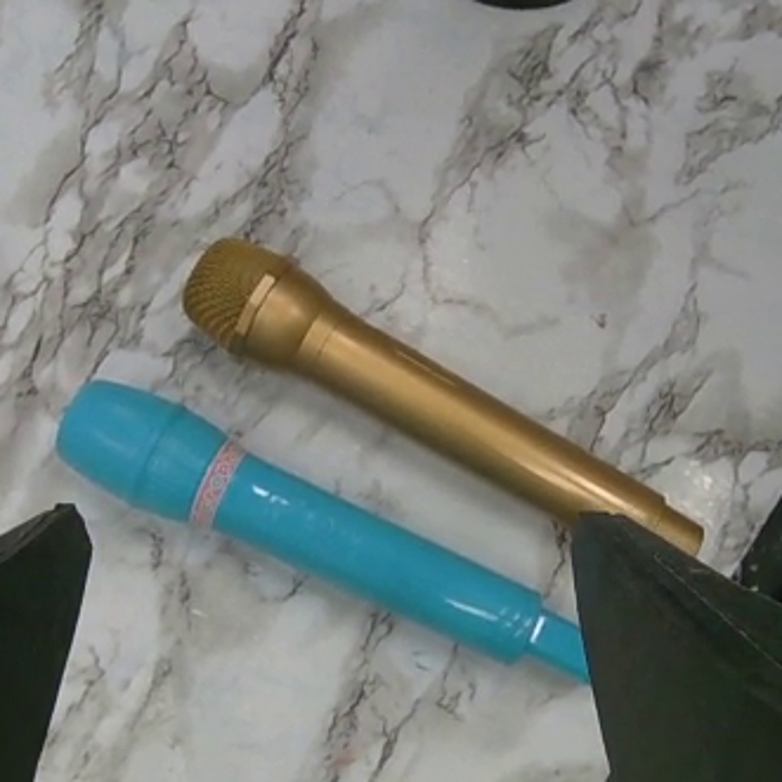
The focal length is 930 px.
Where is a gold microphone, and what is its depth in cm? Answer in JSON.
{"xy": [251, 298], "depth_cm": 36.6}
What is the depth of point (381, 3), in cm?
45.3
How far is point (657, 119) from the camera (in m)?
0.44
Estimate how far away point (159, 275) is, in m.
0.42
